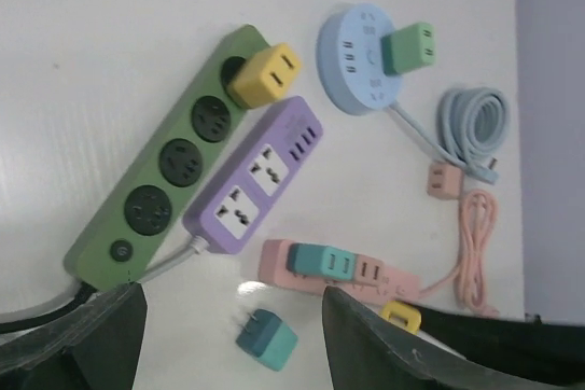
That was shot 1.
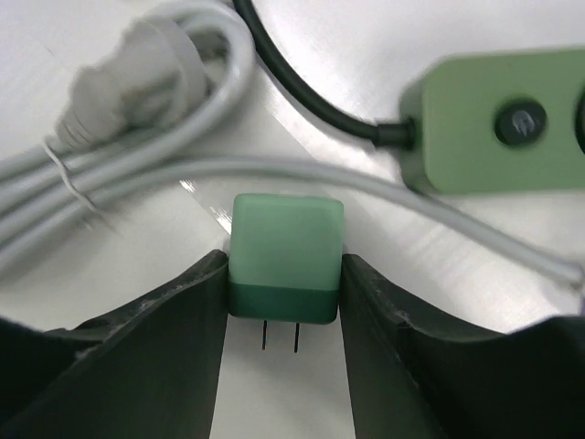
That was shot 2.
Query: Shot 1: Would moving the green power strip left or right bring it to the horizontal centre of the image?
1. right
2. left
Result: 1
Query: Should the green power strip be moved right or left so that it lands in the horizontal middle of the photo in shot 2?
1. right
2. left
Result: 2
